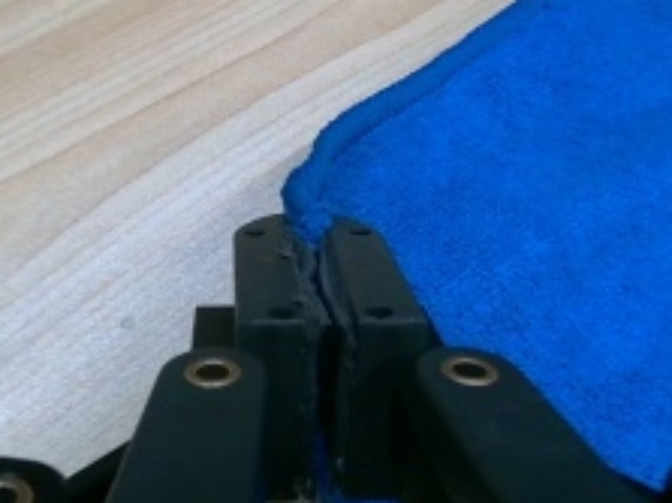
How far does the camera sit from the surface at (82, 173) (m)?
0.134
From the surface at (230, 10), how far is the surface at (134, 299) (m)?
0.083
Seen from the camera, which is farther off, the surface at (134, 299) or the surface at (22, 46)?
surface at (22, 46)
What is the distance between the camera and the surface at (631, 242) (m)?
0.141
Can you tell how far the surface at (230, 10) is from the camera (m)?
0.165
